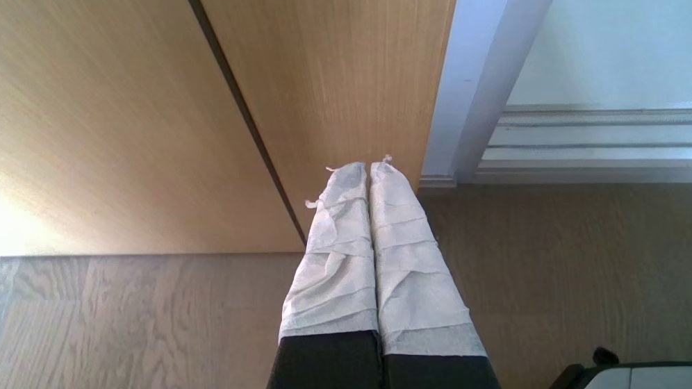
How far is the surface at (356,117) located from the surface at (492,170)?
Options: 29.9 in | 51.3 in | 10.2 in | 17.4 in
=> 17.4 in
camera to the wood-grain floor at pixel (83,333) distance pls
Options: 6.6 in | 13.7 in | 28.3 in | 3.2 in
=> 28.3 in
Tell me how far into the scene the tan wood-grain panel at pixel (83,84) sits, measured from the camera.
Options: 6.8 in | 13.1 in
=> 13.1 in
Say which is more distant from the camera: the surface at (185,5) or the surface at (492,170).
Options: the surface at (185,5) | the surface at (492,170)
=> the surface at (492,170)
